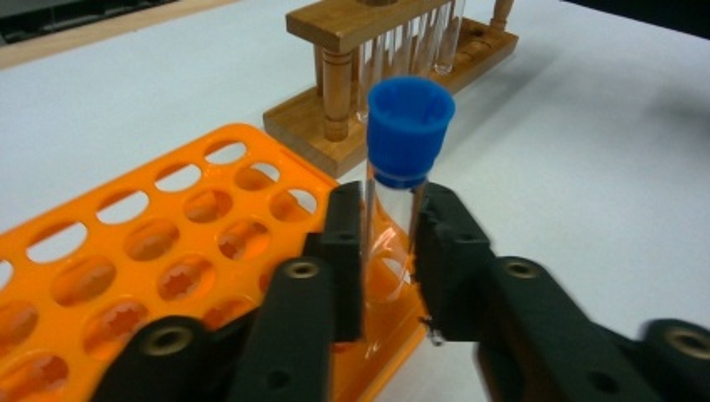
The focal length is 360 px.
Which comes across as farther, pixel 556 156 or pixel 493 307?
pixel 556 156

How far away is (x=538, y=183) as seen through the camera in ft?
0.73

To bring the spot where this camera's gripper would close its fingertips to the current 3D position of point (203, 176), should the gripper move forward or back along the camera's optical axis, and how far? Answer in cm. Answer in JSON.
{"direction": "forward", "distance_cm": 3.3}

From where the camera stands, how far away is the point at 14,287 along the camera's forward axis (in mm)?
111

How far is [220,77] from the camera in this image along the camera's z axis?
290 millimetres

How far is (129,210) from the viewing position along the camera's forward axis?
0.647ft

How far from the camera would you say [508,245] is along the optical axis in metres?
0.19

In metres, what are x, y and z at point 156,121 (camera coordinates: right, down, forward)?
(-0.137, -0.055, 0.250)

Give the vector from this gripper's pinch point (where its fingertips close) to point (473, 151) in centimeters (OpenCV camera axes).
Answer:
(6.8, -4.1, 12.7)

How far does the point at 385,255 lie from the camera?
86 millimetres

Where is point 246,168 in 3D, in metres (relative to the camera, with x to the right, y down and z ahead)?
(-0.045, -0.014, 0.152)

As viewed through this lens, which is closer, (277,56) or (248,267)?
(248,267)

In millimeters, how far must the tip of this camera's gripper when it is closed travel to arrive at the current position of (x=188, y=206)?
77

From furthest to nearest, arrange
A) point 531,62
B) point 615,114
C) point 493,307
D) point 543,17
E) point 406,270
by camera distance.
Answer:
1. point 543,17
2. point 531,62
3. point 615,114
4. point 406,270
5. point 493,307

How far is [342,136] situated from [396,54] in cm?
6.0

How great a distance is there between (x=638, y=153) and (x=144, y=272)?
29.6 cm

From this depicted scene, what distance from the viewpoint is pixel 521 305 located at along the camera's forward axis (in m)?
0.06

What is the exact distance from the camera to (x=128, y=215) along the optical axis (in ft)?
0.64

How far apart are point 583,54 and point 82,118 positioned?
423 mm

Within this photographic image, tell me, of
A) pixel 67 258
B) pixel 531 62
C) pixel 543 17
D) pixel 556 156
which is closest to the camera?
pixel 67 258

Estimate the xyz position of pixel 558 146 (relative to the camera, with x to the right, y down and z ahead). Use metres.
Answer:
(0.138, -0.038, 0.247)

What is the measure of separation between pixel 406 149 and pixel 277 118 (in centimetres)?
18.6

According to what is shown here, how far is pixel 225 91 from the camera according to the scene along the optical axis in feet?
0.91

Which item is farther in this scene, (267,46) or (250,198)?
(267,46)

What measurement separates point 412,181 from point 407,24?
17.2 cm

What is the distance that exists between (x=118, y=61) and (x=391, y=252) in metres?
0.33

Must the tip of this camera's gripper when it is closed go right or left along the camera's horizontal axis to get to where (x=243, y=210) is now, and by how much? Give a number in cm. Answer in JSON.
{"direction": "left", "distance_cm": 5.1}
